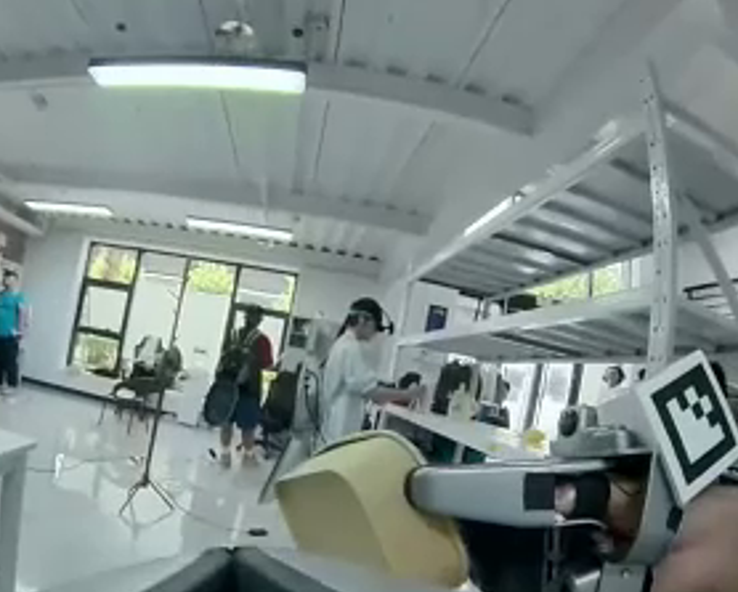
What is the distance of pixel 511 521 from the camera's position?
198mm

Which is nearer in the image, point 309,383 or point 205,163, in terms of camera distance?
point 309,383

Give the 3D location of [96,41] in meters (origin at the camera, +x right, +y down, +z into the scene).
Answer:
(-1.535, -1.707, 1.951)

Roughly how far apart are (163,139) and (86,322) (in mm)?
2737

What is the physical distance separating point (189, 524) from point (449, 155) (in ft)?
11.039

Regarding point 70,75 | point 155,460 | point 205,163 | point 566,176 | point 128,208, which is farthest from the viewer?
point 128,208

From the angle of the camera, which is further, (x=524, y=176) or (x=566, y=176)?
(x=524, y=176)

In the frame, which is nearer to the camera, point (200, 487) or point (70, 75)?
point (70, 75)

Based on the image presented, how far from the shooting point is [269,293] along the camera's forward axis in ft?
17.031

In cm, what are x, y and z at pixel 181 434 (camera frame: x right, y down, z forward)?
(-227.8, 174.0, 442.0)

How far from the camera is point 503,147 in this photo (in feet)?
9.735

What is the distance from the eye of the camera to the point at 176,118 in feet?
9.568

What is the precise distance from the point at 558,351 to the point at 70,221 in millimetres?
5503

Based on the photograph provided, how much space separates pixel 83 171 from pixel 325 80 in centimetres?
315.5

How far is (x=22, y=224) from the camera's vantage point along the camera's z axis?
12.380 feet

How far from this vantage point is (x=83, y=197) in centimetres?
400.7

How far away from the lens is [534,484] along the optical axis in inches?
7.93

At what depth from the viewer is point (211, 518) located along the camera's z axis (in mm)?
2318

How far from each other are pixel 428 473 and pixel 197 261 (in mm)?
5244

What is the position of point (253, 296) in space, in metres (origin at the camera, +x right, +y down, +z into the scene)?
(-1.483, -0.022, 5.123)

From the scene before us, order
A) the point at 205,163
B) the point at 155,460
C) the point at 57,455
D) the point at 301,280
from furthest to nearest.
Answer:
the point at 301,280, the point at 205,163, the point at 155,460, the point at 57,455

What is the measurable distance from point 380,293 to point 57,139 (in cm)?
431.1

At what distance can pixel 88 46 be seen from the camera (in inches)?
77.98
